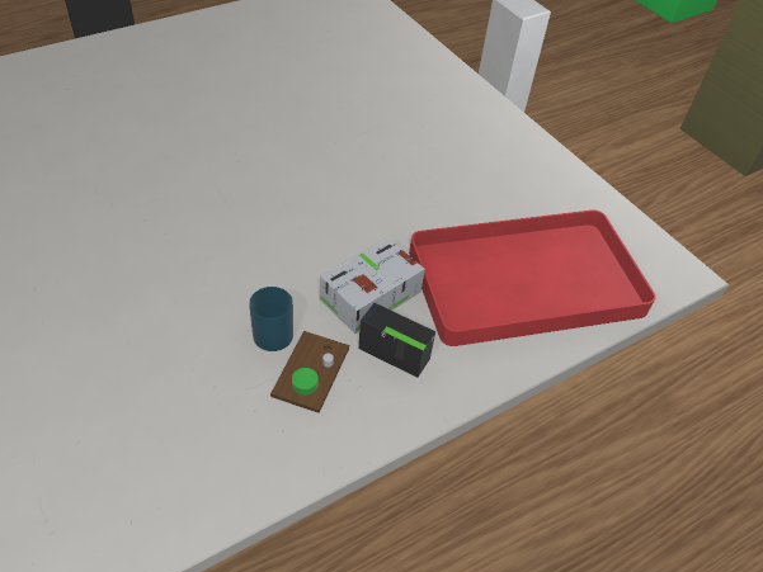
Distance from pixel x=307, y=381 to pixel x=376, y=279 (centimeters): 17.6 cm
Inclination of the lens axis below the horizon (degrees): 48 degrees
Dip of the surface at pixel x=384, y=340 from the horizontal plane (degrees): 90 degrees
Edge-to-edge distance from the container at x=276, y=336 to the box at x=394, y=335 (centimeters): 8.9 cm
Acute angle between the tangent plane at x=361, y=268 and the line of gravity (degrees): 90 degrees
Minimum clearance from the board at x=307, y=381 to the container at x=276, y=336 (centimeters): 1.0 cm
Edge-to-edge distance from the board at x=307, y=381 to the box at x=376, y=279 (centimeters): 2.6 cm
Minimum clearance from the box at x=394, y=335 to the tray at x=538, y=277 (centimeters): 3.5 cm
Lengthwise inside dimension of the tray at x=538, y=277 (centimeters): 30.8 cm
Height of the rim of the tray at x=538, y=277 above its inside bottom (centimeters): 3.0 cm
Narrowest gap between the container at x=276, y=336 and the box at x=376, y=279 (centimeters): 6.1 cm
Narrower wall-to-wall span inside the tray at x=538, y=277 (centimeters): 18.9 cm
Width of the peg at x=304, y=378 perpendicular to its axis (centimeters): 3.3 cm
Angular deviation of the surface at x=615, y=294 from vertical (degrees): 90 degrees
